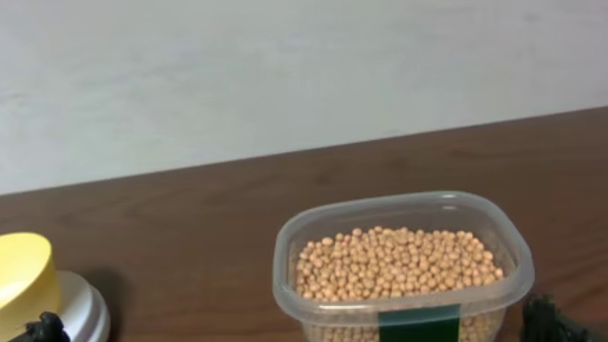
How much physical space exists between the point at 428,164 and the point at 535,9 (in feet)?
0.758

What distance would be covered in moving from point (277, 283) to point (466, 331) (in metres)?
0.117

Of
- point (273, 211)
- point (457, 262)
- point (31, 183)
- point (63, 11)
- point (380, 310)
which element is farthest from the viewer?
point (31, 183)

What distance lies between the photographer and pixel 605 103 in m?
0.619

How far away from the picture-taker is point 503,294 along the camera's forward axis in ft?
0.808

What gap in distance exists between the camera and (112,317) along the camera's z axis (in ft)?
1.246

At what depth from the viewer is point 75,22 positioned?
0.549 m

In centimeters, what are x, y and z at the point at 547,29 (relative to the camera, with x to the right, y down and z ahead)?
(30.1, -17.4, 57.5)

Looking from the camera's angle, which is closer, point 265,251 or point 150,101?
point 265,251

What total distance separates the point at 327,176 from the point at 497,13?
0.942 feet

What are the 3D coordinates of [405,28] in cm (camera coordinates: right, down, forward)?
(12.4, -17.5, 56.9)

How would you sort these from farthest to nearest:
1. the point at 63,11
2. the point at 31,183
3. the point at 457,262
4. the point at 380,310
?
the point at 31,183, the point at 63,11, the point at 457,262, the point at 380,310

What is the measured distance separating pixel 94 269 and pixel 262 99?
0.296 m

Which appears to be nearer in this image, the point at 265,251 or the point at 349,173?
the point at 265,251

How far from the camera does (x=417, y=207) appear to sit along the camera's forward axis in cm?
34.4

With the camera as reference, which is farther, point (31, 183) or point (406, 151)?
point (31, 183)

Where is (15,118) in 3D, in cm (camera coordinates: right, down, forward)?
(-39.3, -7.2, 59.7)

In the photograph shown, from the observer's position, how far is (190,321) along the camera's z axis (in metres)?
0.362

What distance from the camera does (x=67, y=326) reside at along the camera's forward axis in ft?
1.062

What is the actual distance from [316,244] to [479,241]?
0.118 metres

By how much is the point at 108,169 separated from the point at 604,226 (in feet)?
1.949

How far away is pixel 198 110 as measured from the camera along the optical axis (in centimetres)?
60.4

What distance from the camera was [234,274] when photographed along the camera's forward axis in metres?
0.408
